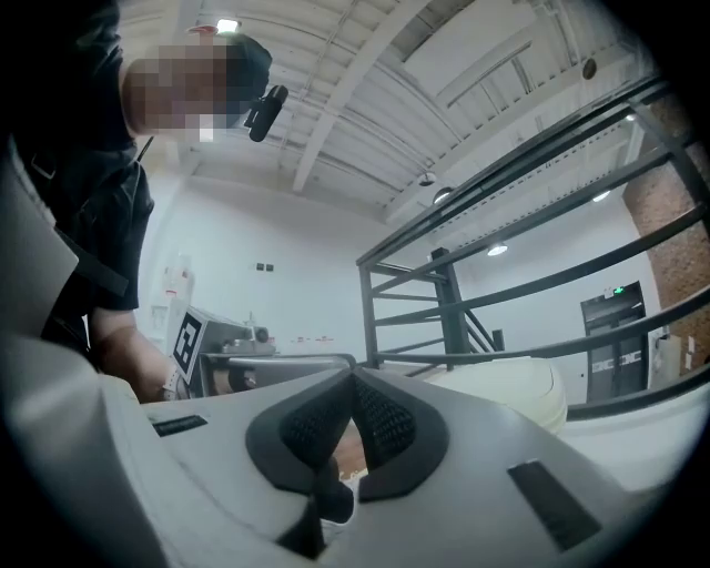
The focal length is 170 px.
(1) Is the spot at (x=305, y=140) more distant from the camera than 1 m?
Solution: Yes
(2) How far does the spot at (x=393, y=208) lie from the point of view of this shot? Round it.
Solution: 3.5 m
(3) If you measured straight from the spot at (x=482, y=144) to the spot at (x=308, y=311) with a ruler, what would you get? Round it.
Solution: 3.7 m
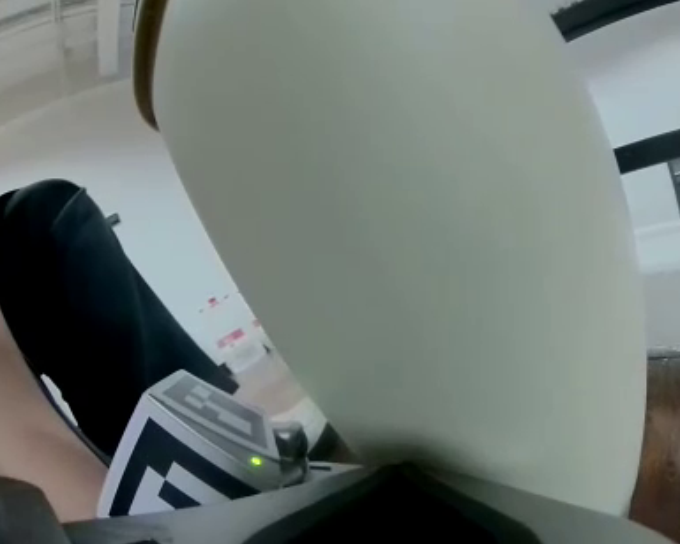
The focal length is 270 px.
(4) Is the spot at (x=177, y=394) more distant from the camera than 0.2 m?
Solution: No
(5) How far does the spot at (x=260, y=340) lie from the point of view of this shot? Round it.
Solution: 2.1 m
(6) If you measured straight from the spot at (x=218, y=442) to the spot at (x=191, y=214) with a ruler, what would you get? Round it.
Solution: 2.4 m
